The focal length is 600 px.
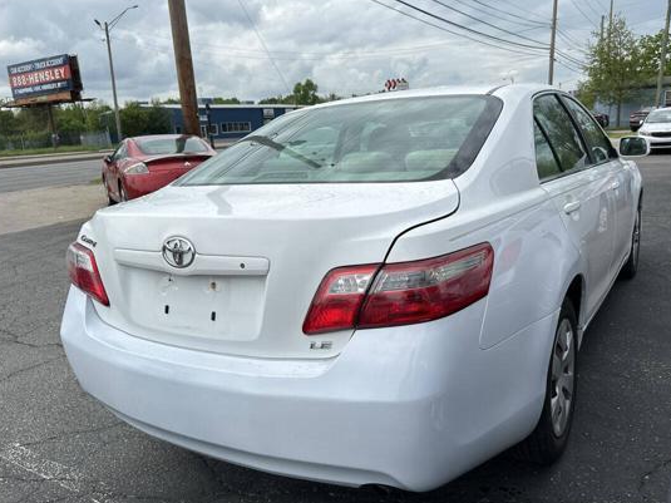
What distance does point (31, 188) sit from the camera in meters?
18.0

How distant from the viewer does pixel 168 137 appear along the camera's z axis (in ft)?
37.0

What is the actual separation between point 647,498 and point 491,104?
170 centimetres

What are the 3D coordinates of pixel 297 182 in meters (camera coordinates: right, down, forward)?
(-0.15, -0.27, 2.38)

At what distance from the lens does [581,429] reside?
2747 mm

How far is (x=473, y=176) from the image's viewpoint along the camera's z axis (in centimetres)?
214

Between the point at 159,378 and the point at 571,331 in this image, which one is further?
the point at 571,331

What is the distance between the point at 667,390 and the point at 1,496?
3.20 meters

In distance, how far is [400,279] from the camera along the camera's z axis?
1.73 m

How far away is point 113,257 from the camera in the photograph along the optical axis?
2.22m

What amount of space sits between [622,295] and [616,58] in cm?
4616

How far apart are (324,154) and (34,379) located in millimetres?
2440

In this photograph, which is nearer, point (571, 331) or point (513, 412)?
point (513, 412)

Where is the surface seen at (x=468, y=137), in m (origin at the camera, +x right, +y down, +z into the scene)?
(0.53, -0.45, 2.40)

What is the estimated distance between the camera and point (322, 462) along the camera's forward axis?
5.85ft

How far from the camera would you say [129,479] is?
2612 mm

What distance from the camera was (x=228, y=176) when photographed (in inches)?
109

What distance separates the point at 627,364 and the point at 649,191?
7.96m

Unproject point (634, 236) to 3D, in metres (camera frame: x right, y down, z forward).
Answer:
(2.39, -0.12, 4.77)

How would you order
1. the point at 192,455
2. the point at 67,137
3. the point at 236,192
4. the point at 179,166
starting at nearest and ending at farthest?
the point at 236,192 < the point at 192,455 < the point at 179,166 < the point at 67,137

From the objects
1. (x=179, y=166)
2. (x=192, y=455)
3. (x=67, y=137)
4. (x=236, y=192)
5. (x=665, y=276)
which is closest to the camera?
(x=236, y=192)

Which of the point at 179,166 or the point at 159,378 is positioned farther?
the point at 179,166

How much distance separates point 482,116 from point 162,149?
8910 millimetres
